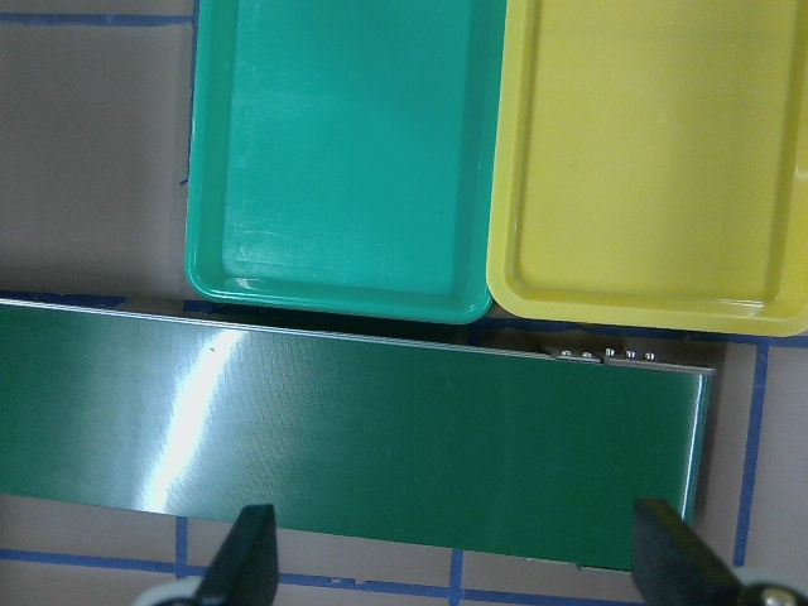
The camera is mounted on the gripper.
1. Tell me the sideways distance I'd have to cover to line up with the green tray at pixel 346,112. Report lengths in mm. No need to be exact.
62mm to the left
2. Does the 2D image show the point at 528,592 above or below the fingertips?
below
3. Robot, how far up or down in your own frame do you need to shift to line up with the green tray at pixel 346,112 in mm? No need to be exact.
177mm up
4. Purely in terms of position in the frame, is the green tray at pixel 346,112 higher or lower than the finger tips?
higher
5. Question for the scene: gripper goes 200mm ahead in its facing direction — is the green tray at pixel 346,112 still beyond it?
yep
